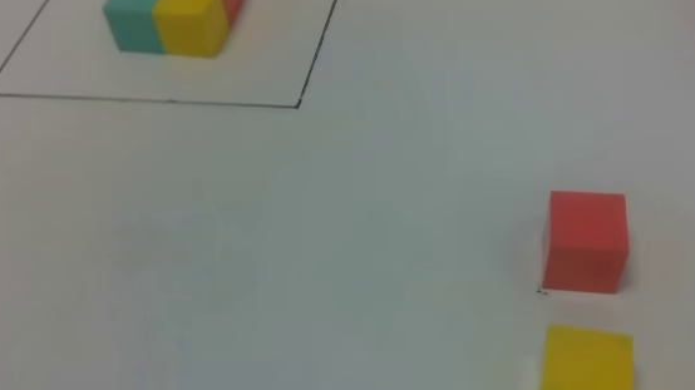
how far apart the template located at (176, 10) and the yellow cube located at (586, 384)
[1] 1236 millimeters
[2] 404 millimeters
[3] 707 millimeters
[2]
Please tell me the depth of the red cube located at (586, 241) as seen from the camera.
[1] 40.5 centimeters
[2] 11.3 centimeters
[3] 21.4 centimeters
[1]
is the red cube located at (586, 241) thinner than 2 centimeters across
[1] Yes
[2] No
[2]
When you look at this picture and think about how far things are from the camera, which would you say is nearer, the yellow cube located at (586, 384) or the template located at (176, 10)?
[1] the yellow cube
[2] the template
[1]
